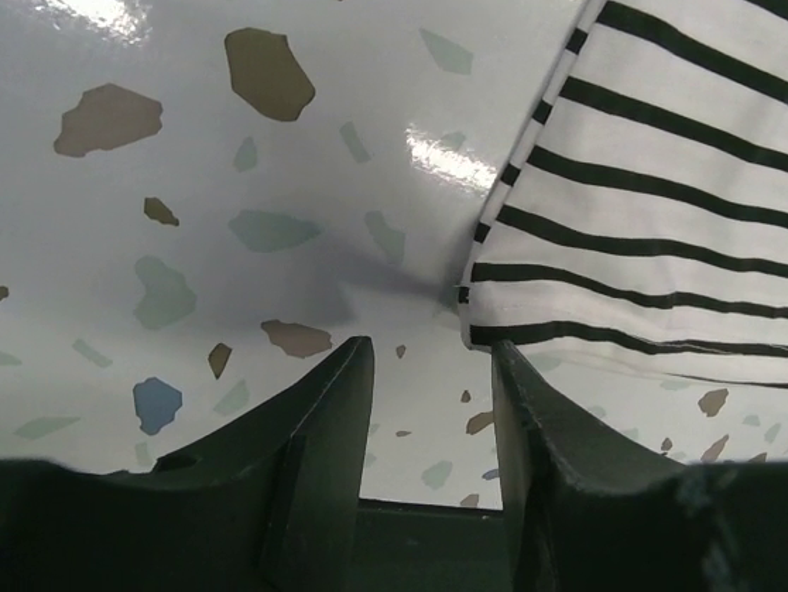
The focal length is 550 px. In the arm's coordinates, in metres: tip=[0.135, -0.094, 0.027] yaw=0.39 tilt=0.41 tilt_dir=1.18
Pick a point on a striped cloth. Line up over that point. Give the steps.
Striped cloth: at (692, 216)
Going straight down, the gripper lands at: (413, 306)
Offset right in the picture ≈ 0.093 m
Offset up in the picture ≈ 0.017 m
Picture right, in the arm's axes = (cos(yaw), sin(yaw)) = (cos(0.39), sin(0.39)) = (0.925, 0.380)
Picture up, in the arm's axes = (-sin(yaw), cos(yaw)) = (-0.380, 0.925)
Move = offset right × picture right + offset up × picture up = 0.093 × (0.925, 0.380) + 0.017 × (-0.380, 0.925) = (0.080, 0.051) m
New position = tip + move = (0.135, -0.094) + (0.080, 0.051) = (0.215, -0.043) m
Length of the move = √(0.080² + 0.051²) = 0.095 m
Lined up to begin with (within 0.02 m)? 0.095 ≥ 0.02, so no
